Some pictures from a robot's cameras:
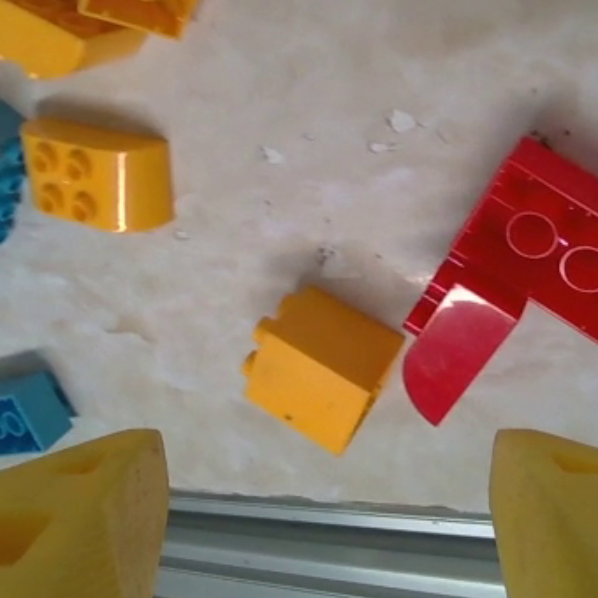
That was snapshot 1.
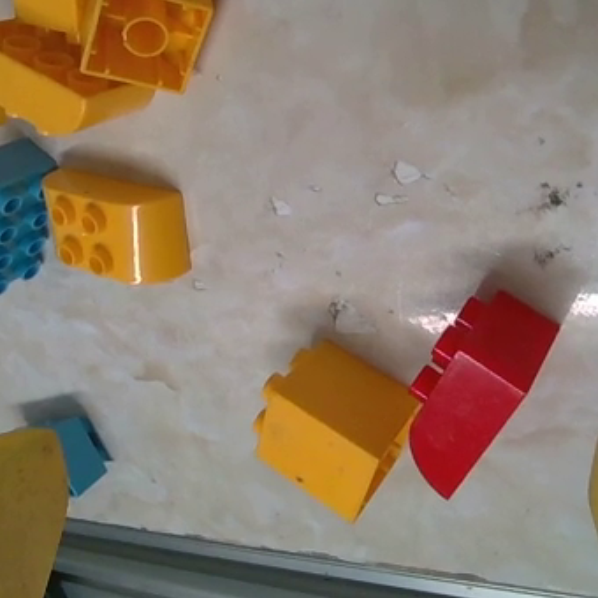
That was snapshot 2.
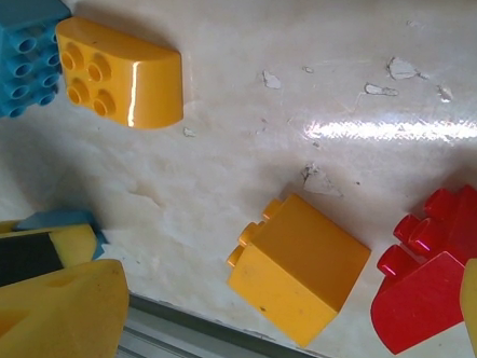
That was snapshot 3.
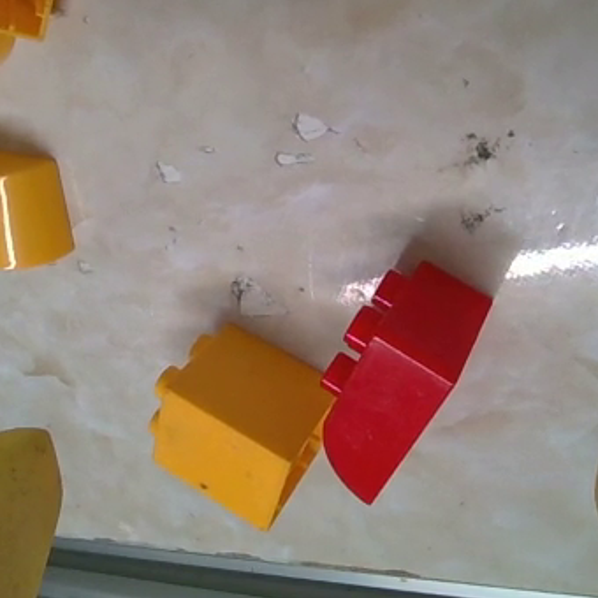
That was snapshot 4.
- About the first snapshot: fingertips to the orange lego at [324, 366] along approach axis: 0.099 m.
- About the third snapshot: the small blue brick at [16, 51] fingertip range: 0.166 m.
